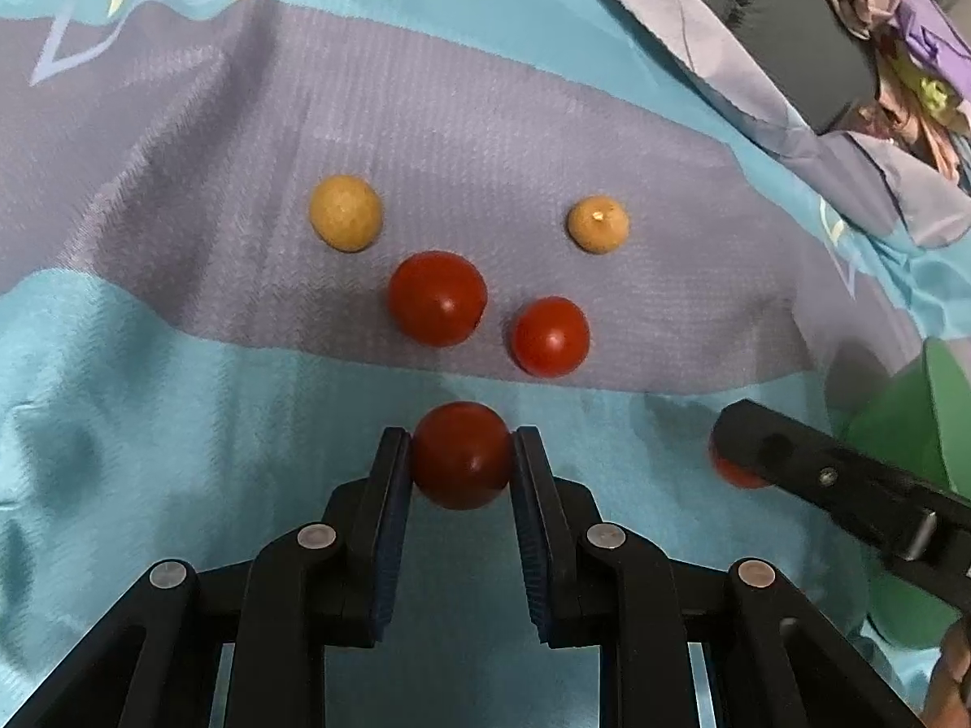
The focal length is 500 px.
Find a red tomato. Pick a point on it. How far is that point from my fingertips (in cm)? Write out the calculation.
Where the fingertips would meet: at (463, 444), depth ≈ 13.1 cm
Red tomato: at (460, 439), depth ≈ 11.1 cm
Ahead = object depth - fingertip depth = 11.1 - 13.1 = -2.0 cm
Right of the fingertips ≈ -0.1 cm
Down from the fingertips ≈ -0.6 cm
Straight-line distance = sqrt(ahead^2 + right^2 + down^2) = sqrt((-2.0)^2 + (-0.1)^2 + (-0.6)^2) = 2.1 cm
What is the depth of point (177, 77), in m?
0.149
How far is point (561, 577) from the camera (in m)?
0.071
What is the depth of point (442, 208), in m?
0.201
